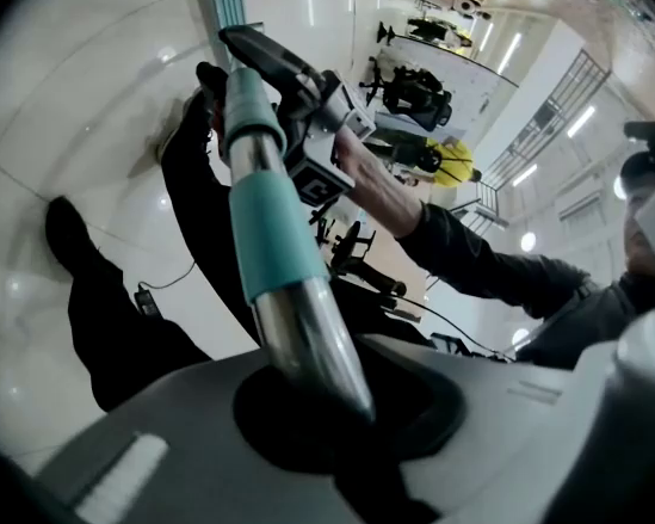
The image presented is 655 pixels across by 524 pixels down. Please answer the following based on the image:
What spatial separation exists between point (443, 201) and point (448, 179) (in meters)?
2.289

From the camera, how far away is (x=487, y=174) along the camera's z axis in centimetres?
323.5

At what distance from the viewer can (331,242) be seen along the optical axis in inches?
79.57

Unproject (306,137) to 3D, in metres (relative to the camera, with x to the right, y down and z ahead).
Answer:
(-0.022, -0.117, 0.149)

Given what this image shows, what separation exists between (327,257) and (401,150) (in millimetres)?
1384

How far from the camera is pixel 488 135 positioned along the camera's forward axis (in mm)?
2369

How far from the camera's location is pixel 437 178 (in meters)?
1.618

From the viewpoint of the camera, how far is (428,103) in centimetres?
136.8

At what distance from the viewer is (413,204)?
0.785 feet

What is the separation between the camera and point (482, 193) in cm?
330.2

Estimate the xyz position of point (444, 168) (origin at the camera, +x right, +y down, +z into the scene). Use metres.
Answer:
(1.192, -0.953, 1.495)

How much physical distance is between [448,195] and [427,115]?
2466 millimetres

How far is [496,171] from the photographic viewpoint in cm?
303.8
